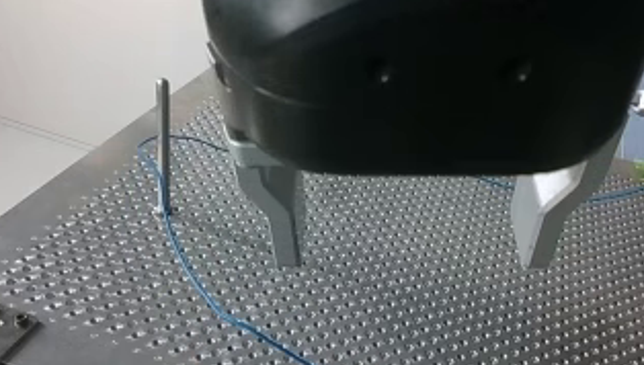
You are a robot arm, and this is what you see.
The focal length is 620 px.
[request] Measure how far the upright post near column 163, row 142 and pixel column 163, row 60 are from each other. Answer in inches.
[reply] ~44.2 inches.
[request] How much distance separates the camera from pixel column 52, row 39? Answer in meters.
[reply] ~1.801 meters.
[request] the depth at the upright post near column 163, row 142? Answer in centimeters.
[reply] ~65.2 centimeters.
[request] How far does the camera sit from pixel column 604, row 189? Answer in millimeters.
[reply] ~895 millimeters.
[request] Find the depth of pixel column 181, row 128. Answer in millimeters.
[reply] ~856 millimeters.
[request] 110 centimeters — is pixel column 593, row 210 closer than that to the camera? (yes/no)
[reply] Yes.
